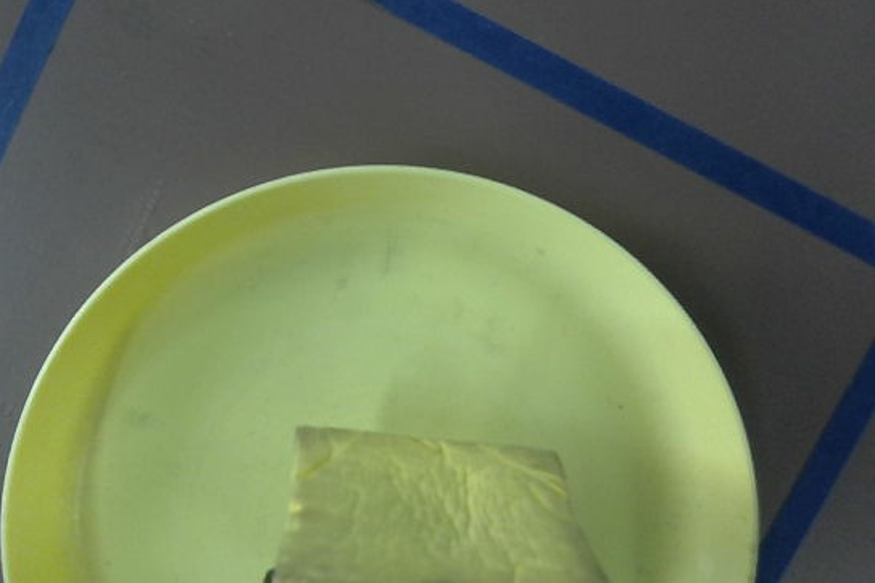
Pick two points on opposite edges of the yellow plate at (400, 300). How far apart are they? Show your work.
Physical size ~ 17.7 cm
Opposite edges: (11, 453), (733, 403)
Size in the image = sqrt((733 - 11)**2 + (453 - 403)**2) = 724 px
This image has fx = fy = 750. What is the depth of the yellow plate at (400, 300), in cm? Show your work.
Distance = focal length * physical size / size in the image = 750 * 17.7 / 724 = 18.3 cm
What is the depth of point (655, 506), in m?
0.20
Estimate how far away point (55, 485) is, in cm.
18.8
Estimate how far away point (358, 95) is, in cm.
19.0
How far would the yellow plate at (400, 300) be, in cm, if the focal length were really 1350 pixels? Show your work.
Distance = focal length * physical size / size in the image = 1350 * 17.7 / 724 = 33.0 cm
